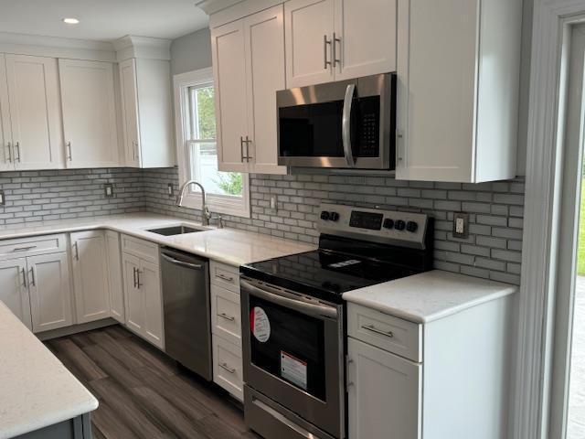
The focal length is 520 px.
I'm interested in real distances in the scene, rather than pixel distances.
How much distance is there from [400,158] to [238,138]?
134cm

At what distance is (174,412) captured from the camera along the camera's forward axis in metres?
3.07

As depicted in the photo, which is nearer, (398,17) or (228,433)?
(398,17)

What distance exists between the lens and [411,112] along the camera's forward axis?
7.12 feet

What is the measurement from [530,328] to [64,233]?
3.53 meters

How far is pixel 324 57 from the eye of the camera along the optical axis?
2.54 meters

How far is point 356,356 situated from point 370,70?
1.23m

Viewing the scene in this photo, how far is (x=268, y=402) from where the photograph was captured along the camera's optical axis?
2629 mm

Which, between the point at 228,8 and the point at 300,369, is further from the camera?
the point at 228,8

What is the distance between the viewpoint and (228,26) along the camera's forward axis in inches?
127

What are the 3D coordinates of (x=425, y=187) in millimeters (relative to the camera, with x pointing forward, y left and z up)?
(2516, -643, 157)

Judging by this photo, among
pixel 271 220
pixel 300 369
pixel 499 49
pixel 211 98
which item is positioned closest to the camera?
pixel 499 49

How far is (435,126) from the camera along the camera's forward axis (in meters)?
2.10

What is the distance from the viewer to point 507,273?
222 centimetres

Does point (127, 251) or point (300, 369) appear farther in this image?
point (127, 251)

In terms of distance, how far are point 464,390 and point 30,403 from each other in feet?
5.17

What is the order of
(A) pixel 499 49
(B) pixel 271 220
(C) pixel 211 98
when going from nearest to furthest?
(A) pixel 499 49 → (B) pixel 271 220 → (C) pixel 211 98

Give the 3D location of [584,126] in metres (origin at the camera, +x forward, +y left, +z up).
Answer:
(2.04, -1.14, 0.36)

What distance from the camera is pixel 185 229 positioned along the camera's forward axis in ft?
14.2

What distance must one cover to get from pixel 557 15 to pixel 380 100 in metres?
0.72

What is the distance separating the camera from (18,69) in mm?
4203

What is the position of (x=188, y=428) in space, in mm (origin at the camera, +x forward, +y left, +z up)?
(2904, 579, -1166)

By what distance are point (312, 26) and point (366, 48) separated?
1.36ft
